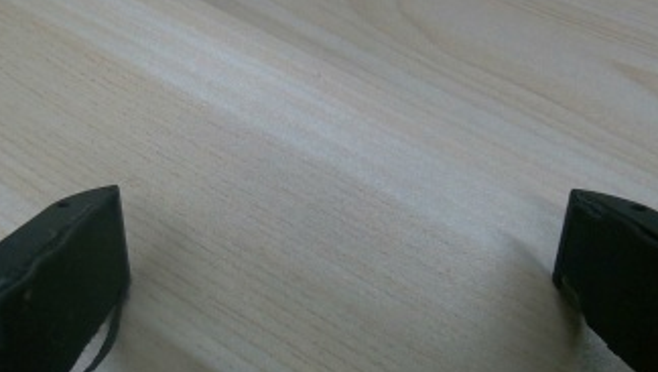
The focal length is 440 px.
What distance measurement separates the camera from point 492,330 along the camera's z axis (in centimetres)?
9.6

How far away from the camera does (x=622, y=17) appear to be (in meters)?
0.138

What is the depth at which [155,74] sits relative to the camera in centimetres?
11.9

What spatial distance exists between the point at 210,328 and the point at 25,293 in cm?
4.5

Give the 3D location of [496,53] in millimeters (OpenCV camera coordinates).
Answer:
(48, -38, 129)

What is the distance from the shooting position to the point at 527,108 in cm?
12.1

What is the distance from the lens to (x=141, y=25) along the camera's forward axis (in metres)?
0.127

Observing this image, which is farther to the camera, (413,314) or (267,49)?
(267,49)

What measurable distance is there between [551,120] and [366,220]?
2.29 inches

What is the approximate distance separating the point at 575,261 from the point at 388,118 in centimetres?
5.4

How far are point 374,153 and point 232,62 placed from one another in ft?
0.158

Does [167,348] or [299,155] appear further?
[299,155]

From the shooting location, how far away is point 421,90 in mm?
122

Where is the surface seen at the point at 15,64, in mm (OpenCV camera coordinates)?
(-89, -35, 118)

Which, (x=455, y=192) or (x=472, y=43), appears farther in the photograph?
(x=472, y=43)

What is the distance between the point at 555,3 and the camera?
5.49 inches

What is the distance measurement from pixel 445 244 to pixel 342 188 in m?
0.027

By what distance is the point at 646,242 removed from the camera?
0.068 meters

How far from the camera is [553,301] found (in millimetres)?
99

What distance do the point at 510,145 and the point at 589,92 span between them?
0.031 metres

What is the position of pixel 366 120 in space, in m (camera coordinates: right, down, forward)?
(0.010, -0.017, 0.117)
